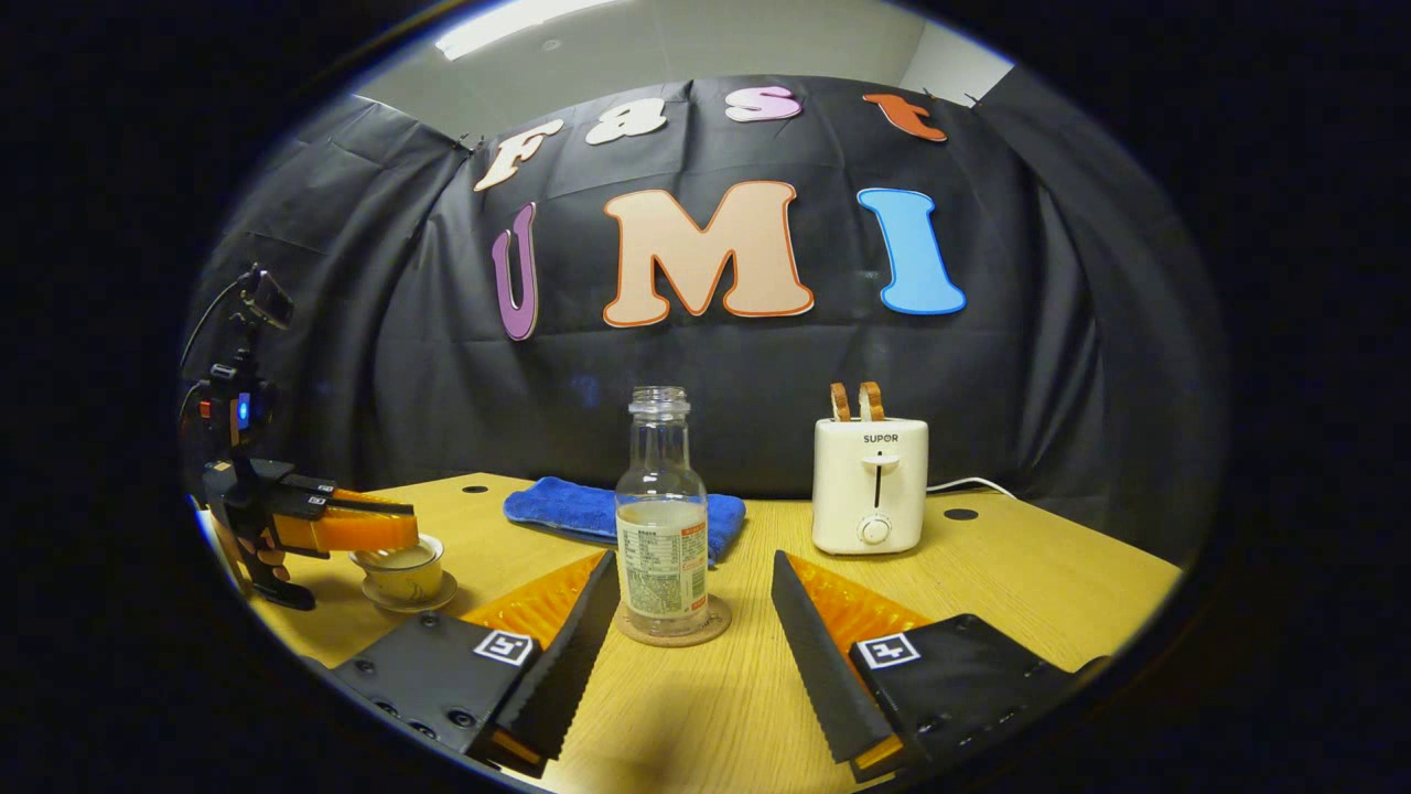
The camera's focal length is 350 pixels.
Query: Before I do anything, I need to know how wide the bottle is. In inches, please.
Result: About 2.3in.
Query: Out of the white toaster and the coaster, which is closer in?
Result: The closer one is the coaster.
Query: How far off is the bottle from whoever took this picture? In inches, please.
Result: That's 8.0in.
